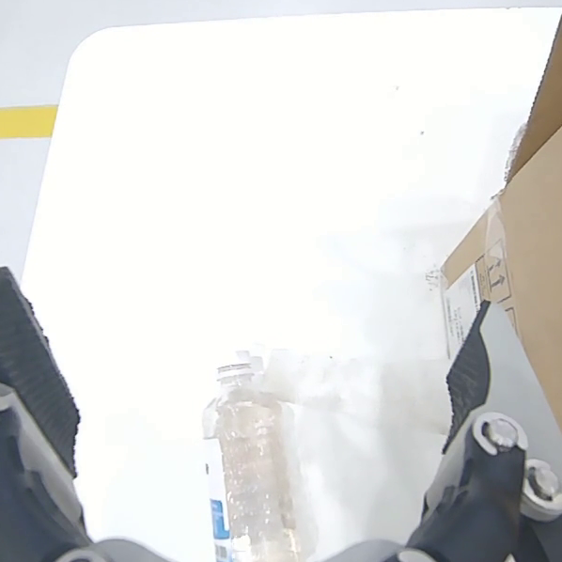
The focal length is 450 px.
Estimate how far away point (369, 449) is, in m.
0.37
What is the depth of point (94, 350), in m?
0.43
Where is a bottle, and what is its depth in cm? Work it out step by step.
Pixel: (248, 419)
Edge pixels: (222, 468), (291, 460)
Size in the image = √((291 − 222)² + (468 − 460)²) = 69 px
Actual size ≈ 5.9 cm
Distance from the camera = focal length × actual size / size in the image = 450 × 5.9 / 69 = 38.5 cm
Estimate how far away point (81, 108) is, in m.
0.49
